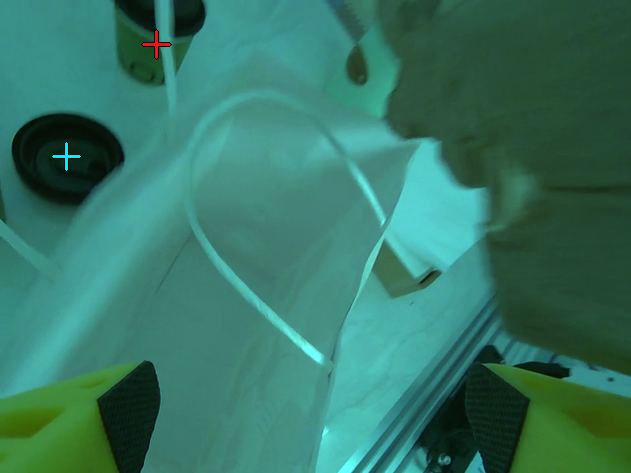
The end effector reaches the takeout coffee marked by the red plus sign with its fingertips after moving 0.15 m left, 0.08 m up and 0.36 m forward.
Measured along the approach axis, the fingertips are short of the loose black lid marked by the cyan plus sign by 0.30 m.
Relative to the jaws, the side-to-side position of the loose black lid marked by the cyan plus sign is 0.23 m left.
